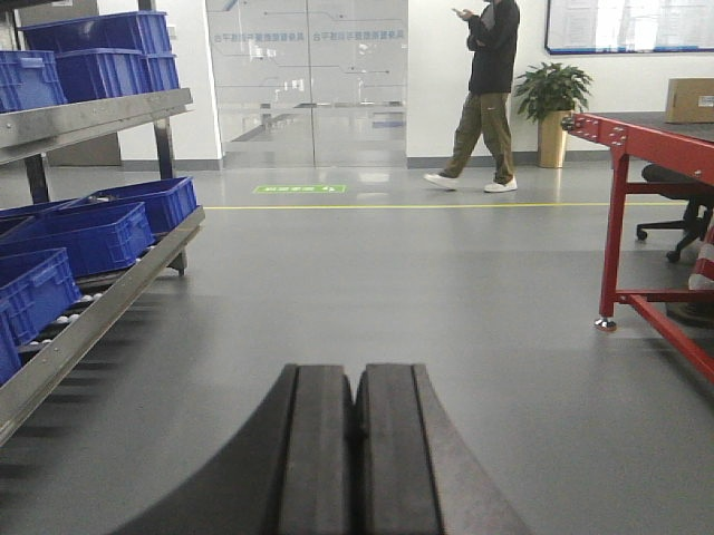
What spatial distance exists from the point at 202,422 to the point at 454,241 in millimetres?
1962

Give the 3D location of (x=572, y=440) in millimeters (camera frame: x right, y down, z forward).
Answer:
(627, 543, 1513)

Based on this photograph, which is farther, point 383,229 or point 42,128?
point 383,229

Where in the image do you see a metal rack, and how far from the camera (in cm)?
(102, 302), 158.5 cm

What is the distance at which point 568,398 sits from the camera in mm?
1699

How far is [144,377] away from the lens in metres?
1.86

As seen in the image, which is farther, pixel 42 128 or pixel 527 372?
pixel 527 372

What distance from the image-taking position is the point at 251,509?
76mm

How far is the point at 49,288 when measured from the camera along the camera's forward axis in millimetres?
1496

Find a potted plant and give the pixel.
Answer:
[549, 100]

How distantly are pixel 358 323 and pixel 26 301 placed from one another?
1.20m

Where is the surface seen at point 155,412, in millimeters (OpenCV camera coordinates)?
(-565, 516, 1671)

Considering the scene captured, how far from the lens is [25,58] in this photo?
1.39 meters

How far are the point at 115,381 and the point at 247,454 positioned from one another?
1944mm

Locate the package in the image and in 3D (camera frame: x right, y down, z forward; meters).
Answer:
[691, 99], at (1.183, -0.486, 1.883)

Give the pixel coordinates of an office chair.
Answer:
[693,211]

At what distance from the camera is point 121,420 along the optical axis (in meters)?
1.64

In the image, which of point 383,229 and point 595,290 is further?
point 383,229

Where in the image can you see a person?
[482,94]

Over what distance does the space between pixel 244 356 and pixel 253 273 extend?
83.9 cm

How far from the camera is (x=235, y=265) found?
9.510 feet

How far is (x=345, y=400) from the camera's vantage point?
0.10 meters
